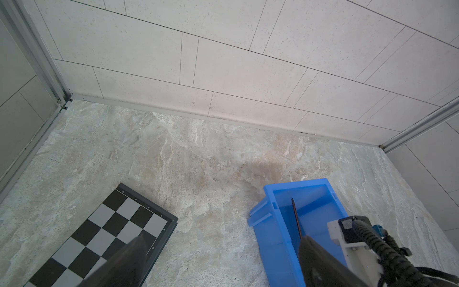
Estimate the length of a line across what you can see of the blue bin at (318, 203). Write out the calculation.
Physical size ≈ 17.3 cm
Opposite edges: (259, 245), (347, 214)
Size in the image = √((347 − 259)² + (245 − 214)²) = 93 px
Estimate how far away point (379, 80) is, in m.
0.45
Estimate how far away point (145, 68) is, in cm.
39.4
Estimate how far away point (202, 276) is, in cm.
27.2
